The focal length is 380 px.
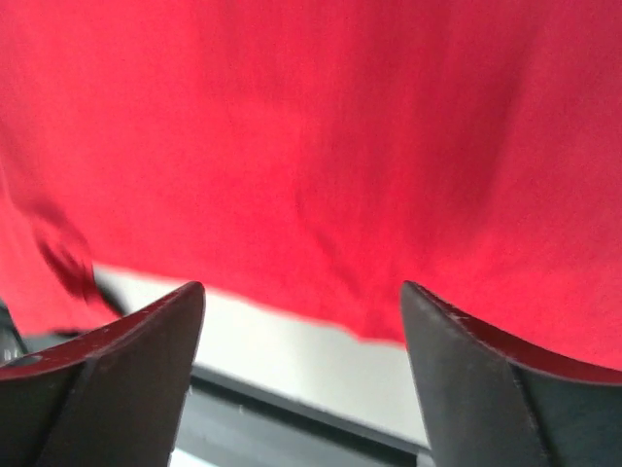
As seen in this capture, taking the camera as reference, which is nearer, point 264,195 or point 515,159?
point 515,159

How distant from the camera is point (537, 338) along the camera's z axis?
189mm

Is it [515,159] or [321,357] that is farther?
[321,357]

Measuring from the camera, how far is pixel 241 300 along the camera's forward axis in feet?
0.850

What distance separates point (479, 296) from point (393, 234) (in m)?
0.053

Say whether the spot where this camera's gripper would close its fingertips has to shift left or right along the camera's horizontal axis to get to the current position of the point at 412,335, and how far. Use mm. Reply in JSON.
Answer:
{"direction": "right", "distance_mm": 38}

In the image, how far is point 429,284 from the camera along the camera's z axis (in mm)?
198

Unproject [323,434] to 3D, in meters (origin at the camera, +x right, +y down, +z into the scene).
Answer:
(0.010, 0.160, 0.306)

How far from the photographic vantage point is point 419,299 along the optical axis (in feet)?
0.402

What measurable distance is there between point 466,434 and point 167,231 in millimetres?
215

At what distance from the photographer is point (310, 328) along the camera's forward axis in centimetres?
24.8

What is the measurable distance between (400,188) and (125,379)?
13.7 cm

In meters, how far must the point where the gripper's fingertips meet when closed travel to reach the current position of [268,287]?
0.097

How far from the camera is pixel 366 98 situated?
0.535ft

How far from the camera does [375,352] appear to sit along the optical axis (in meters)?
0.239

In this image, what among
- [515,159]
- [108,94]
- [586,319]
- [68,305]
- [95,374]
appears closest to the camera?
[95,374]

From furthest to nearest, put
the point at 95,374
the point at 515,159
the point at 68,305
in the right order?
the point at 68,305
the point at 515,159
the point at 95,374

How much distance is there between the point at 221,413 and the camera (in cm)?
34.7

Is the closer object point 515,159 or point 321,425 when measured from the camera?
point 515,159

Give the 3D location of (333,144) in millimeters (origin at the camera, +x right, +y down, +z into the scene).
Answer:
(11, -43, 179)

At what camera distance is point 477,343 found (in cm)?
8.7

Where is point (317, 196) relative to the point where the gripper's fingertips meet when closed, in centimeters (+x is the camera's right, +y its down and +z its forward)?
(0.7, -4.1, 4.7)

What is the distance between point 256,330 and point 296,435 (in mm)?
115

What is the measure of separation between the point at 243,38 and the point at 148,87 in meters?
0.065

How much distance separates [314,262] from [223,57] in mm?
115

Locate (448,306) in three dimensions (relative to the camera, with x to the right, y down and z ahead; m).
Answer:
(0.042, 0.021, 0.115)

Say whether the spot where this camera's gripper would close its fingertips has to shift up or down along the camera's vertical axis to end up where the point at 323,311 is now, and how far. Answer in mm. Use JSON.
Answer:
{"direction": "down", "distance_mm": 26}
